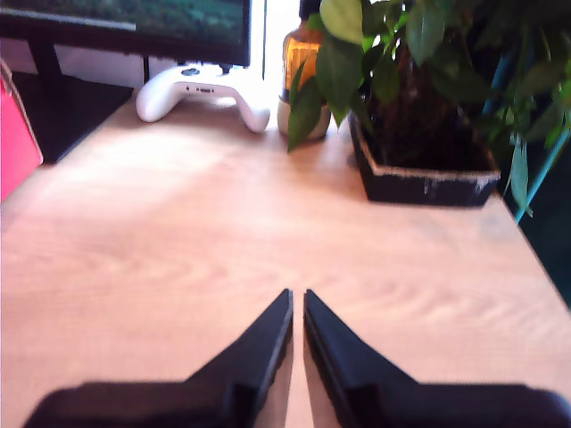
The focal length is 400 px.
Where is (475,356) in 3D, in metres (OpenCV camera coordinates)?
(0.123, 0.095, 0.271)

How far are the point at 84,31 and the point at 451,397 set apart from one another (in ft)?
1.299

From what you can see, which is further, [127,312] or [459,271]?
[459,271]

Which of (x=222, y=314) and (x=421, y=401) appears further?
(x=222, y=314)

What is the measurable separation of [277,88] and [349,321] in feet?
0.985

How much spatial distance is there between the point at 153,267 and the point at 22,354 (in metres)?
0.097

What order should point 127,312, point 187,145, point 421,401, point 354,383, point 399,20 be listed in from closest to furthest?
point 421,401, point 354,383, point 127,312, point 399,20, point 187,145

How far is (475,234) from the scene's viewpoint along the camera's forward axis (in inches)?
14.41

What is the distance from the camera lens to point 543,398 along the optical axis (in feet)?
0.180

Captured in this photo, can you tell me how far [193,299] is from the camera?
0.290m

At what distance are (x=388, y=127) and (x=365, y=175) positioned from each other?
6.1 cm

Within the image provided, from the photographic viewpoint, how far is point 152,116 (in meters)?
0.472

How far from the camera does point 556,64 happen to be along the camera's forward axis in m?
0.292

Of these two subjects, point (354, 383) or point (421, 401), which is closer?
point (421, 401)

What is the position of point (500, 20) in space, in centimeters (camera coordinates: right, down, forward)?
(15.3, -14.1, 29.6)

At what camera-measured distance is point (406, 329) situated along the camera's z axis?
0.932 feet

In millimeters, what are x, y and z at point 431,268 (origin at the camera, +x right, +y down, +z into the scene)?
(114, 45, 330)

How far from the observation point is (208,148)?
445mm

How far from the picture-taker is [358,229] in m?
0.360

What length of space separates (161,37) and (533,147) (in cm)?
41.1

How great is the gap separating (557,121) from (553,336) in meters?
0.155

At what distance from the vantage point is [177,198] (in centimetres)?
37.6

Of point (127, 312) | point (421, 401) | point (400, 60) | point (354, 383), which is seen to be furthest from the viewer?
point (400, 60)
